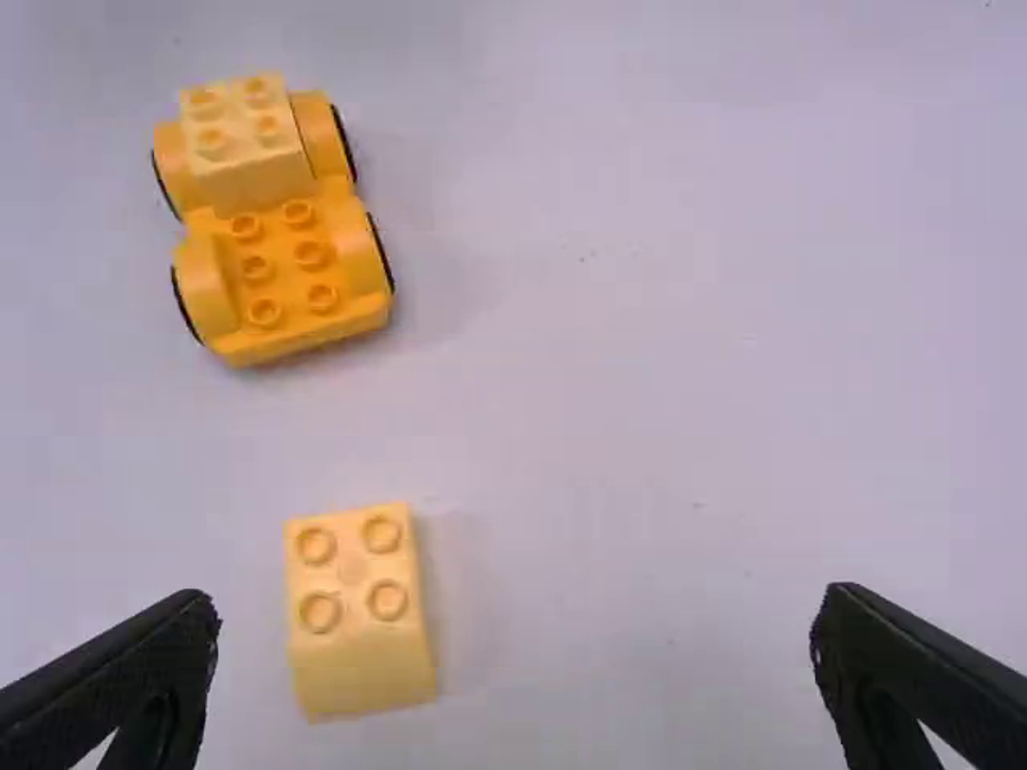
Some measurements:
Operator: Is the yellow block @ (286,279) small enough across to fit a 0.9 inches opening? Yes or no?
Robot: no
